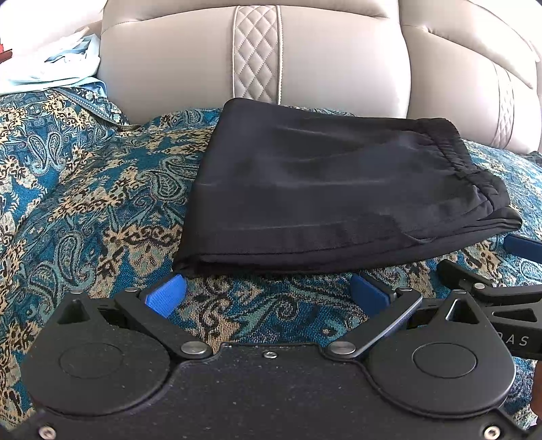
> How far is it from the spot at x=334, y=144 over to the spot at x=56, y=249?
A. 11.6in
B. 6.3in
A.
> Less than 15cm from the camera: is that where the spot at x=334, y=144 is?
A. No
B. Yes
A.
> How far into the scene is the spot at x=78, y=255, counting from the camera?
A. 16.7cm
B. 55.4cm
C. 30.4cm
A.
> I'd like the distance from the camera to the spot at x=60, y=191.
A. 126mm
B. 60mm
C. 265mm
C.
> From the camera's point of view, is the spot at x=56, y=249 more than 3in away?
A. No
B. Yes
B.
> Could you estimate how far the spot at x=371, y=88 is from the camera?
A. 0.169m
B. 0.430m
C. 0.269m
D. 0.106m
B.
